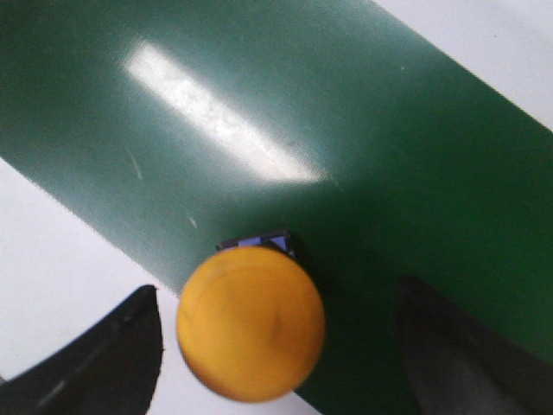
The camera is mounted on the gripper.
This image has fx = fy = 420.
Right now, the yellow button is 0.02 meters from the gripper tips.
